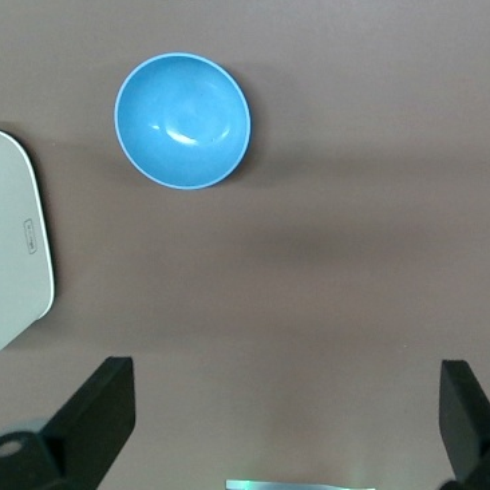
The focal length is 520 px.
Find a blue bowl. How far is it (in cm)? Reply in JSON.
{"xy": [180, 114], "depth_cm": 55.6}
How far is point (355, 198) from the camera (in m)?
0.576
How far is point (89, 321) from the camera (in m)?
0.624
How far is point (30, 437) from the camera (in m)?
0.108
